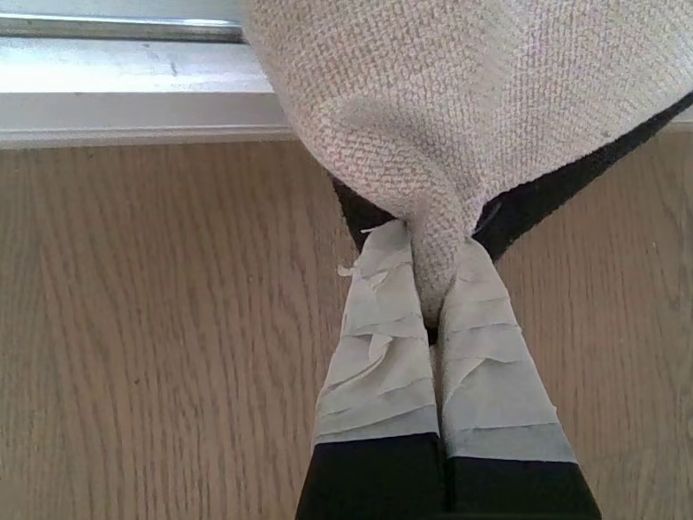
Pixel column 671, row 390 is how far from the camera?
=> 395 millimetres
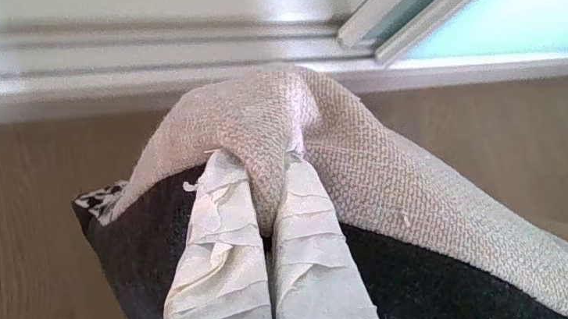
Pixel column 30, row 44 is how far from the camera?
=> 603 millimetres
